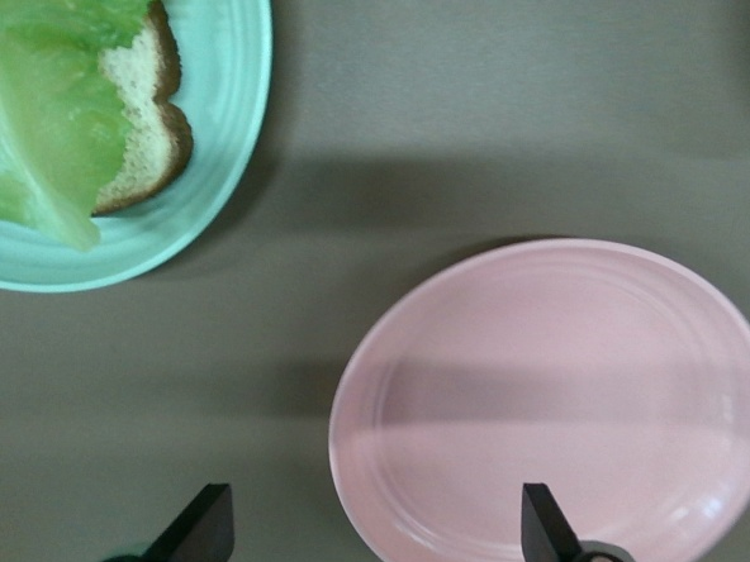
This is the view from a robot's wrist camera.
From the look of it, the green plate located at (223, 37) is 18.3cm from the camera.
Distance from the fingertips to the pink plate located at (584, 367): 11.6cm.
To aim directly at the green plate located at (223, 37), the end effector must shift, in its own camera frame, up.
